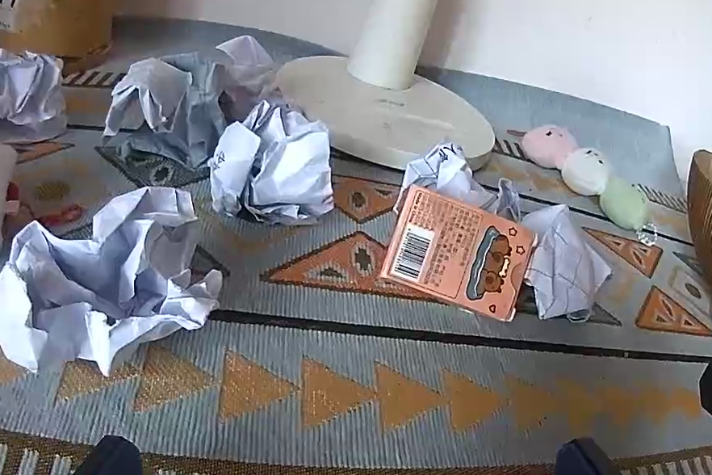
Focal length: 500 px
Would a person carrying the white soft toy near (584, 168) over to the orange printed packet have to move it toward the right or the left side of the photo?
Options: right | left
left
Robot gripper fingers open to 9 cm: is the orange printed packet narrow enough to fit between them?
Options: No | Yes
Yes
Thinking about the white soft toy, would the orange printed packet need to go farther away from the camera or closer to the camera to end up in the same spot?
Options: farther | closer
farther
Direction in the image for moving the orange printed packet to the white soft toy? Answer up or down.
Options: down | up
up
